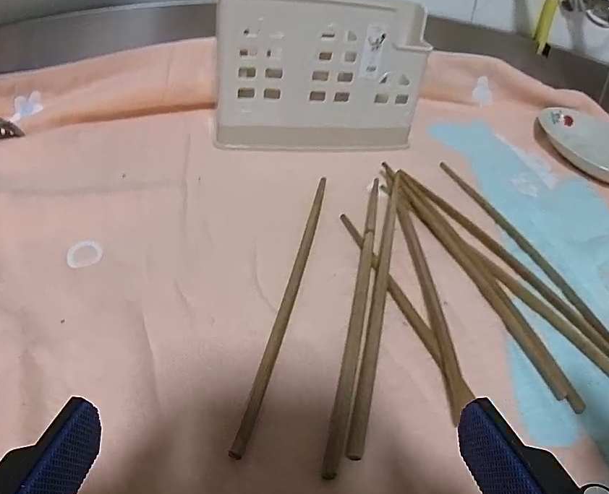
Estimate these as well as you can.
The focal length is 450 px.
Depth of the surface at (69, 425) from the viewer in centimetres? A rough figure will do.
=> about 8 cm
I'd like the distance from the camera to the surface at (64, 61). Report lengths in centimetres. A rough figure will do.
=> about 39 cm
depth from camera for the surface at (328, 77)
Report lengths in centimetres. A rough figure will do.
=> about 36 cm
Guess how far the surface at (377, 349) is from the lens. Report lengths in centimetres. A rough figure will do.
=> about 23 cm
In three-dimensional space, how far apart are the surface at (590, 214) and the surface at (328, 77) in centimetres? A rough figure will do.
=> about 30 cm
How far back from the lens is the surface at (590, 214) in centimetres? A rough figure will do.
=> about 39 cm
